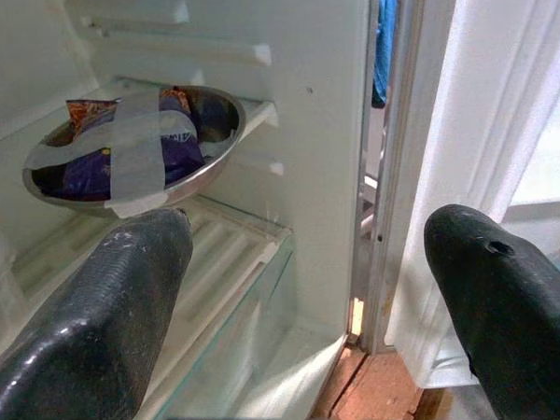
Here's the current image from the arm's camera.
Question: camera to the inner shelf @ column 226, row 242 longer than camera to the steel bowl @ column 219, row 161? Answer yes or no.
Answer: Yes

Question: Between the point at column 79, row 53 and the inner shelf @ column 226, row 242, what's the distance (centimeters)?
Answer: 28.1 centimeters

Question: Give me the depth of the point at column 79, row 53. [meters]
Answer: 0.448 meters

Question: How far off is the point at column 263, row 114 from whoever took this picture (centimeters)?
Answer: 36.3 centimeters

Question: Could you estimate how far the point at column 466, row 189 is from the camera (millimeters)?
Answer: 296 millimeters

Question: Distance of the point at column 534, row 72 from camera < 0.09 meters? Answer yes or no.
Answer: No

